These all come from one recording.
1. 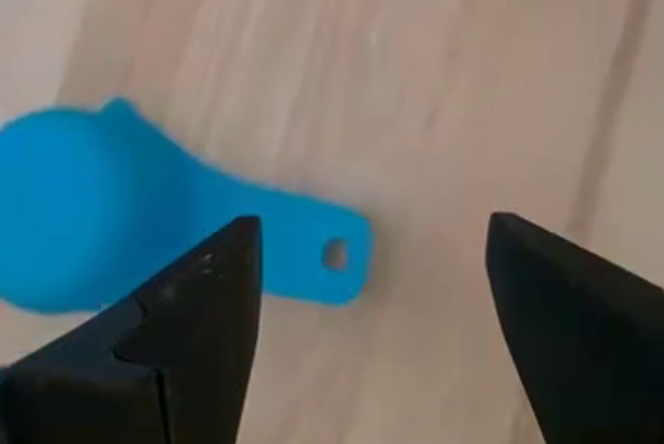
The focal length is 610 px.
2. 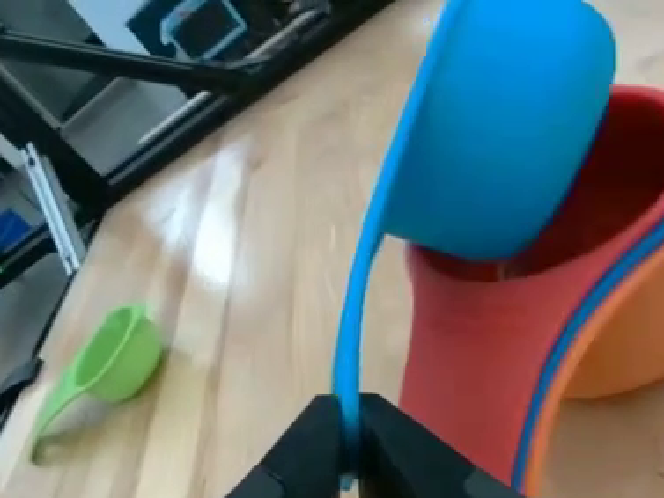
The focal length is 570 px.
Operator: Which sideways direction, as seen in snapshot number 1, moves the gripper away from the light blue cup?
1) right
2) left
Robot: 1
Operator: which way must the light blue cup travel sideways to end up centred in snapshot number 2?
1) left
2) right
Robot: 1
